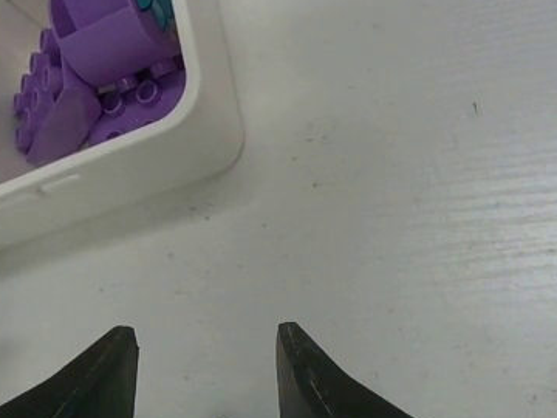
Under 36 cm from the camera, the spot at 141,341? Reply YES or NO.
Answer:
YES
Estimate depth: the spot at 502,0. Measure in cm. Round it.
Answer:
Somewhere near 22 cm.
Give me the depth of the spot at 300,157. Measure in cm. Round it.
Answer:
The depth is 23 cm.
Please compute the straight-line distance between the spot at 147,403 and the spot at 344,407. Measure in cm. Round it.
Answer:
It's about 16 cm.
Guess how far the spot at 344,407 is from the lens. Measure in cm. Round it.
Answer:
Close to 9 cm.
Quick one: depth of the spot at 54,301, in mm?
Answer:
258 mm from the camera.
